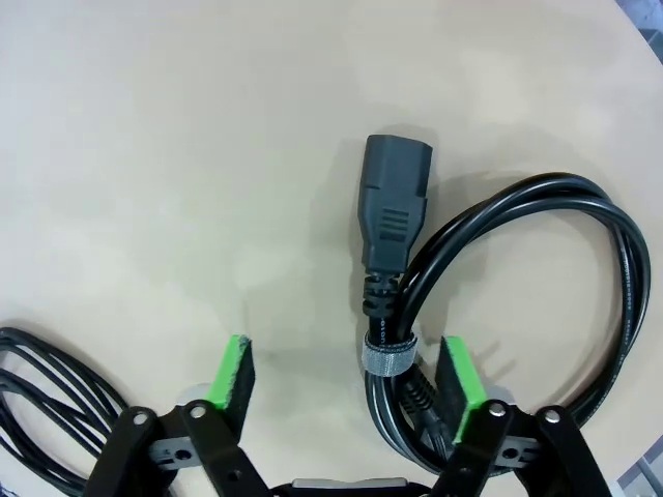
Pixel (42, 196) appears at a camera distance of thirteen centimetres.
The 3D distance between pixel (116, 218) and pixel (42, 196) comes to four centimetres.
The estimated depth of pixel (212, 257) from the camera is fourteen centimetres.
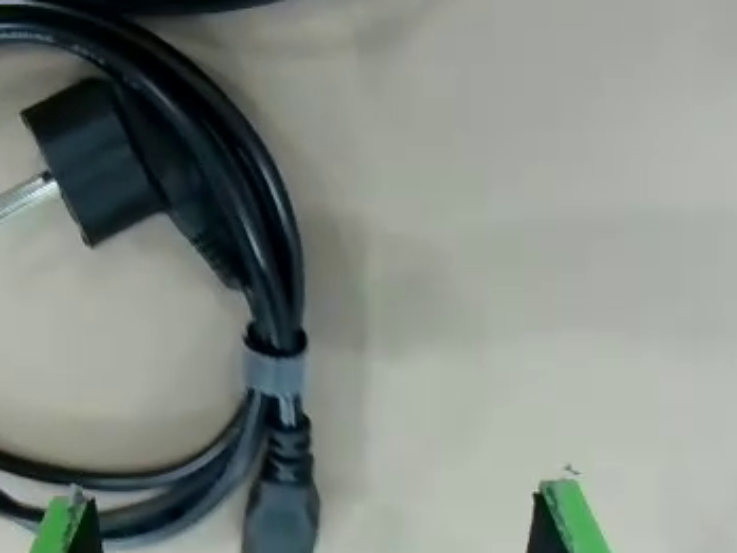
Pixel (9, 255) appears at a camera distance of twenty centimetres.
The 3D distance between pixel (9, 255) and pixel (585, 70) comes to sixteen centimetres.
The estimated depth of pixel (174, 47) from the camera is seventeen centimetres.
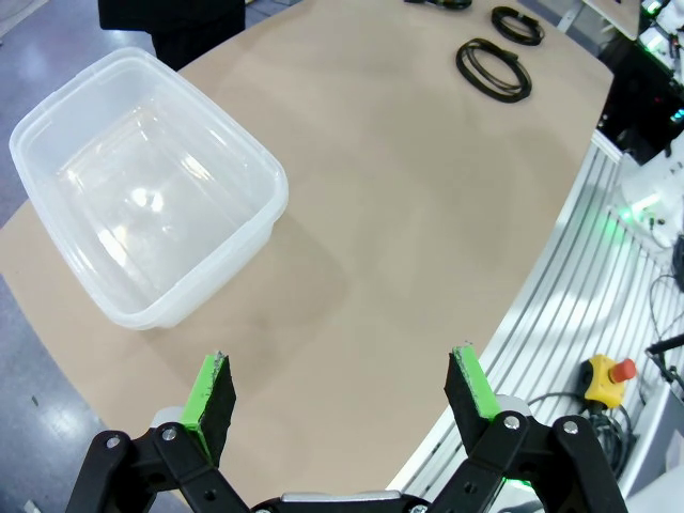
Pixel (508, 295) appears at a camera distance of forty-seven centimetres.
The 3D distance between pixel (600, 81) and pixel (297, 421) comes to ninety-four centimetres.
The estimated depth of pixel (297, 421) from the camera is thirty-eight centimetres.
